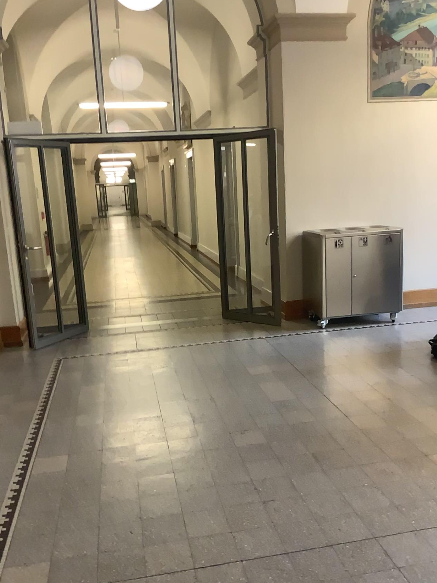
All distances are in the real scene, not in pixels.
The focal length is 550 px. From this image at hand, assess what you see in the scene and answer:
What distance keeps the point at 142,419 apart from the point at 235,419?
0.63 meters

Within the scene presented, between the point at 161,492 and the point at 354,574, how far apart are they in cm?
107

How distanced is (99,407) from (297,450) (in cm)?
154

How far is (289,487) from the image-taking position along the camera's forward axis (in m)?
2.82

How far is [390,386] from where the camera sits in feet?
13.4

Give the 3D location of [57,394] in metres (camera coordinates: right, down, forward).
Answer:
(-1.26, 0.81, 4.27)

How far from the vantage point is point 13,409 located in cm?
402

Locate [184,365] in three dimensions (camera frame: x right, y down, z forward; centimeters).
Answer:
(-30, 65, 477)

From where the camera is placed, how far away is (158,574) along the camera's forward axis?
2236 millimetres

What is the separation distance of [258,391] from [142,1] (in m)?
3.12

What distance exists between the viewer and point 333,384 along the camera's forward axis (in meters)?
4.20

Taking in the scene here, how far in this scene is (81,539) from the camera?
2485mm

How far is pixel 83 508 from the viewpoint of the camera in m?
2.73

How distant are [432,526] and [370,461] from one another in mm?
597

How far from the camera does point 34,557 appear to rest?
2382 mm

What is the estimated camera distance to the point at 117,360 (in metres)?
4.96

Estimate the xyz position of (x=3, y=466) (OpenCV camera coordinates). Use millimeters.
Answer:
(-1258, 1026, 3185)

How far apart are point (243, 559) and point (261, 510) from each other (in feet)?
1.16
